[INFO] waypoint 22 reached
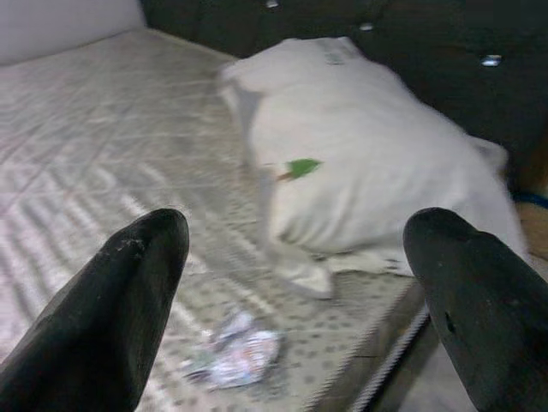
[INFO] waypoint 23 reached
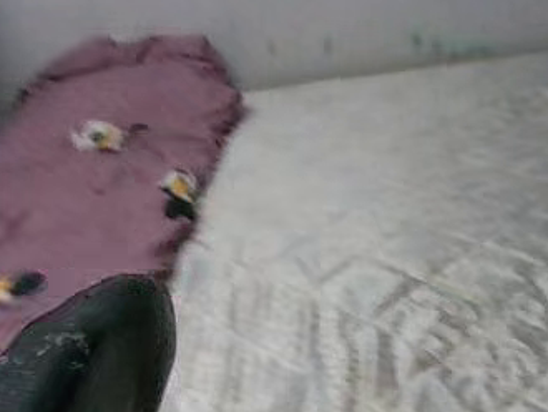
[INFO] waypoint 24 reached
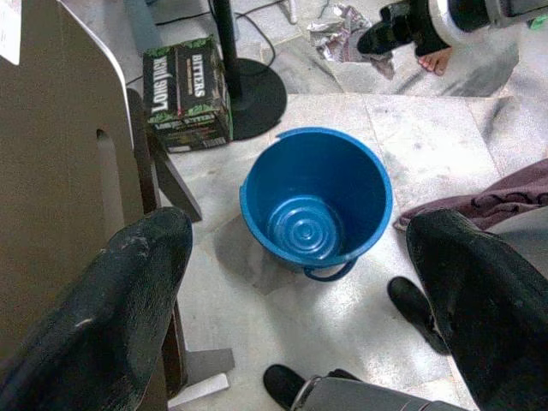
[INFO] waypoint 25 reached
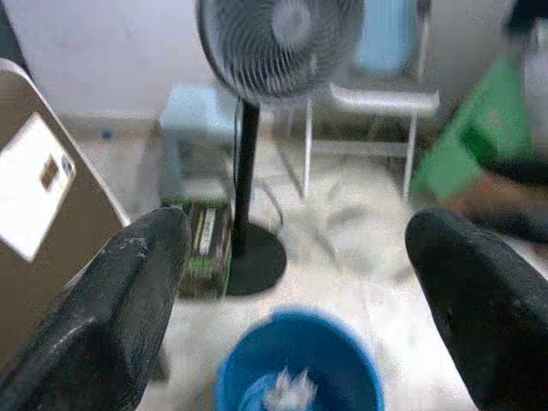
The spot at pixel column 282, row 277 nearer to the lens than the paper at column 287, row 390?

No.

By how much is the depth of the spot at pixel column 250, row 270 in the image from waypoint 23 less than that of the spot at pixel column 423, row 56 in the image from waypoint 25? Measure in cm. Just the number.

38.3

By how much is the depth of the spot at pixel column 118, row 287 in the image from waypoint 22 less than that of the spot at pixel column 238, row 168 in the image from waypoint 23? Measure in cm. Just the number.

103.6

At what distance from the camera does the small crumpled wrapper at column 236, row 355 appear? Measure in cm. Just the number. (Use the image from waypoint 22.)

37.5

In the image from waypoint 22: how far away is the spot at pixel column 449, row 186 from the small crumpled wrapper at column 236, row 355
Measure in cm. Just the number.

33.4

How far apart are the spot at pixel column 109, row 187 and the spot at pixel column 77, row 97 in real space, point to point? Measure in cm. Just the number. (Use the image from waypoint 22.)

42.8

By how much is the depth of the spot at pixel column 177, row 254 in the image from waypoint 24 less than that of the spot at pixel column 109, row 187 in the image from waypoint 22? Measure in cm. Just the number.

54.3

